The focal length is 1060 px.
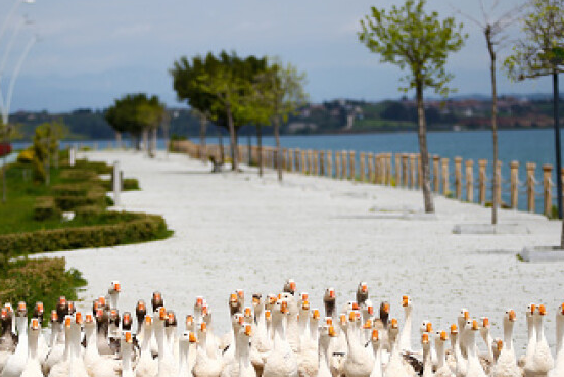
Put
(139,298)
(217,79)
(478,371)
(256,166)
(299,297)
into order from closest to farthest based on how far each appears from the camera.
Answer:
(478,371) < (299,297) < (139,298) < (217,79) < (256,166)

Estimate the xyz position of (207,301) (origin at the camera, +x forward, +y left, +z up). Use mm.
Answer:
(14052, 984, -1507)

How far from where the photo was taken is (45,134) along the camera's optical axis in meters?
48.1

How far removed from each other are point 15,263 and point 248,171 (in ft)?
143

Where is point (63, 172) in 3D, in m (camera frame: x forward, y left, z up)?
(53.33, 11.00, 0.83)

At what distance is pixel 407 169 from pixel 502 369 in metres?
34.3

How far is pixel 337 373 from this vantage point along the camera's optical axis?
8.47 m

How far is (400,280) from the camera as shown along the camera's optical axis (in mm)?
16246

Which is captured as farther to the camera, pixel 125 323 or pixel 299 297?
pixel 299 297

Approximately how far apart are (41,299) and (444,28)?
54.9 feet

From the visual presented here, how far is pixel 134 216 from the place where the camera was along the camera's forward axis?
25.8 m

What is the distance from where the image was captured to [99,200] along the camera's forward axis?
29929 millimetres

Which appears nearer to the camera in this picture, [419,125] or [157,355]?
[157,355]

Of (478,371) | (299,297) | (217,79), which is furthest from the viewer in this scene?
(217,79)

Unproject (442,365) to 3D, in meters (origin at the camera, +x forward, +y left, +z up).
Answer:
(8.14, -1.23, -1.35)

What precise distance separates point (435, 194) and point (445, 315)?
2600 cm

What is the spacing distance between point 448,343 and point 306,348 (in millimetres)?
2223

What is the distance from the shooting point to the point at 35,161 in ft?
137

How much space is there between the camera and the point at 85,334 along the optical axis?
8.39 meters

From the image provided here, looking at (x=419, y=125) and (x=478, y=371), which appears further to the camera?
(x=419, y=125)

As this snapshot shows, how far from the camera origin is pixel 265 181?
158 ft

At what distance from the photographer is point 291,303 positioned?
8.87 meters

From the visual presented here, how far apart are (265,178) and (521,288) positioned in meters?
36.7
